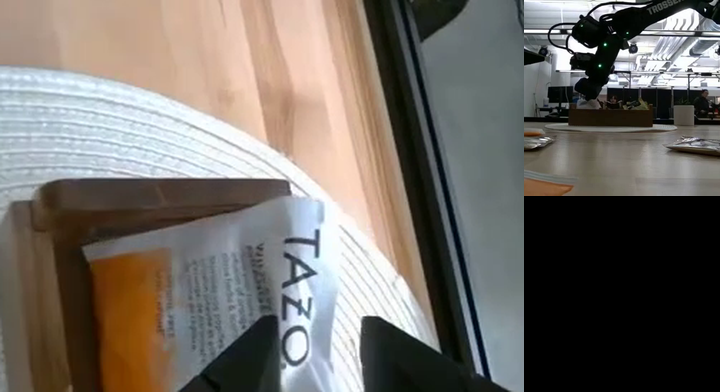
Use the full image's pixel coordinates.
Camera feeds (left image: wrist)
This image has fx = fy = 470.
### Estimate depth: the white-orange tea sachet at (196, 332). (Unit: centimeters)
10.5 cm

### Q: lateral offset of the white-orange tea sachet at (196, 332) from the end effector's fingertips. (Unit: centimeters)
3.0 cm to the left

